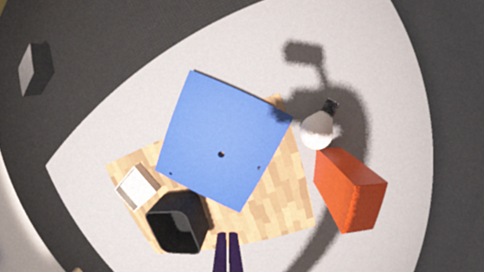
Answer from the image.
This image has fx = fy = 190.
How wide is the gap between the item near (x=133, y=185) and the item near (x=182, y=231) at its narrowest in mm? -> 15
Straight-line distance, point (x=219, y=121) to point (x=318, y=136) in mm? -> 164
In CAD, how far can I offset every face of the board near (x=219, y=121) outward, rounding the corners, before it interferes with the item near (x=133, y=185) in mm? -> 32
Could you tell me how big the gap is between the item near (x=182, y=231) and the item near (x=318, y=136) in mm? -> 231
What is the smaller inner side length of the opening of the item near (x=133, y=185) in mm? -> 70
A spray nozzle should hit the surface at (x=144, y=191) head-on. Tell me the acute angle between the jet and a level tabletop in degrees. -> 90
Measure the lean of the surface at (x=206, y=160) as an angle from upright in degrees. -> 90
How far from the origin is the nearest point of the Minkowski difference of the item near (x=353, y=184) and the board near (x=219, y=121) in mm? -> 69
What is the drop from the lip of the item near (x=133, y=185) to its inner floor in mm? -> 21
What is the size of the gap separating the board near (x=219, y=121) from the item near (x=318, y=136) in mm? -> 17
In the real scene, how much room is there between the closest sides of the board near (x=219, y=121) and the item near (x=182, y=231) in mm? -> 11
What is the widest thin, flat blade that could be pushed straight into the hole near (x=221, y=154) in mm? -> 12
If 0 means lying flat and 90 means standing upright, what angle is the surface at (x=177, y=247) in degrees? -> 90
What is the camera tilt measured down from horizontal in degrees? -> 77
